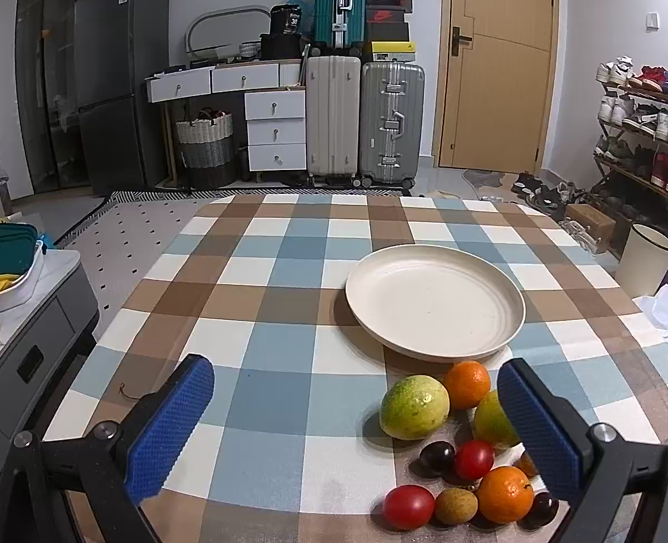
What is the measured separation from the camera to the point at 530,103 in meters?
2.021

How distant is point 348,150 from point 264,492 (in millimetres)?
1849

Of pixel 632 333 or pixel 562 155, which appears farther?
pixel 562 155

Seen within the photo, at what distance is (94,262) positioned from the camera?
4.195 feet

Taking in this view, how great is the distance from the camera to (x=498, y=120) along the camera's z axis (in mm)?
2124

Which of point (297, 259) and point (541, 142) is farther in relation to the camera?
point (541, 142)

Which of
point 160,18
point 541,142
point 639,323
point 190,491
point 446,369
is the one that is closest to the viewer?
point 190,491

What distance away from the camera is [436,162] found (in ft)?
7.676

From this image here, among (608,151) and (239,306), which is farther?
(608,151)

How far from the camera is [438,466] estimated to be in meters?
0.196

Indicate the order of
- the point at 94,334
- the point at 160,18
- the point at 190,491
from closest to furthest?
the point at 190,491
the point at 94,334
the point at 160,18

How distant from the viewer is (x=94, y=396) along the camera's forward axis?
0.250m

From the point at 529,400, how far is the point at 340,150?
74.98 inches

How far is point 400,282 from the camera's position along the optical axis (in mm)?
401

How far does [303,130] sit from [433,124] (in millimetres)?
994

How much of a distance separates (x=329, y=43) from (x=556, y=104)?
1.787 meters

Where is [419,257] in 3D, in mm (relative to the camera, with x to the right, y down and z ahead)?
(109, -17, 429)

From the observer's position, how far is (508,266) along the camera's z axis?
442 mm

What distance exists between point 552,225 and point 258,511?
656 millimetres

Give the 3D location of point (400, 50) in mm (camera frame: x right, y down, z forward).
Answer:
(357, -1242, 1611)

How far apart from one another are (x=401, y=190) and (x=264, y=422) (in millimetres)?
1813

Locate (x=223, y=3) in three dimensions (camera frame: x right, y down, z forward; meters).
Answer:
(-0.783, -1.781, 1.679)

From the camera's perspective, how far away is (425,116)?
2154 mm
